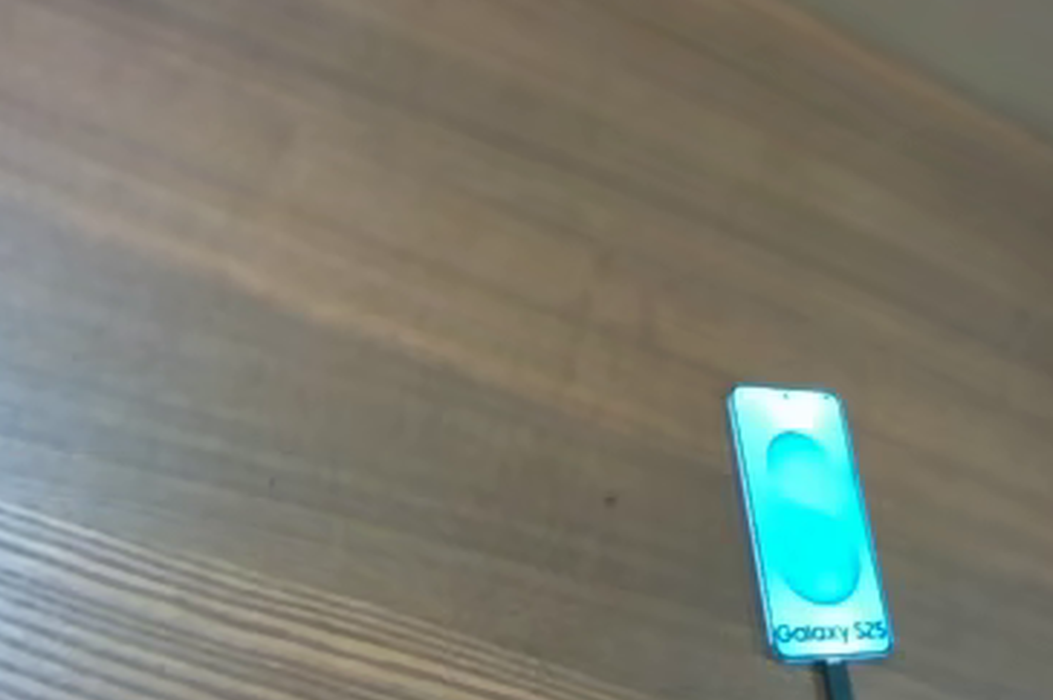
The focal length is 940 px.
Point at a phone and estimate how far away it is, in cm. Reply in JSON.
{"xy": [791, 446], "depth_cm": 49.5}
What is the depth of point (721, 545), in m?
0.46
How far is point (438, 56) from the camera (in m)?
0.51
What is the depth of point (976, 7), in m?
0.65
